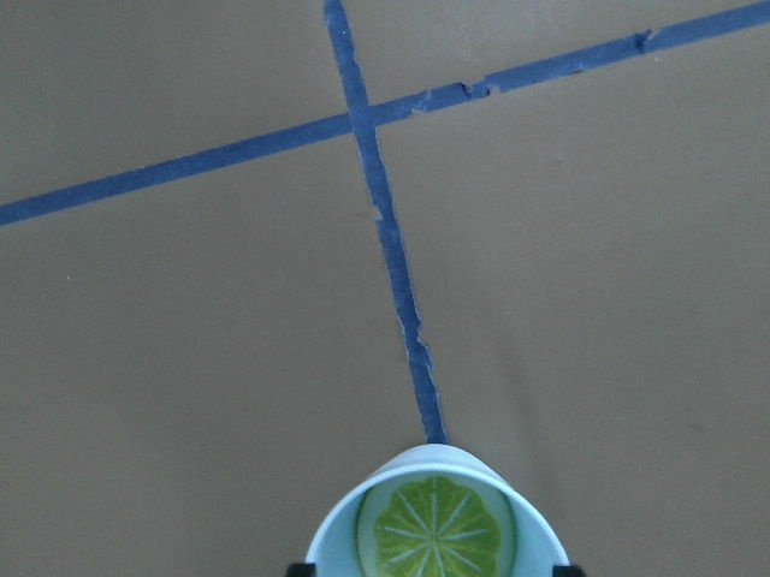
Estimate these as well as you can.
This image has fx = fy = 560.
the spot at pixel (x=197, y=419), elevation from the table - 0.0 inches
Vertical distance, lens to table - 9.6 inches
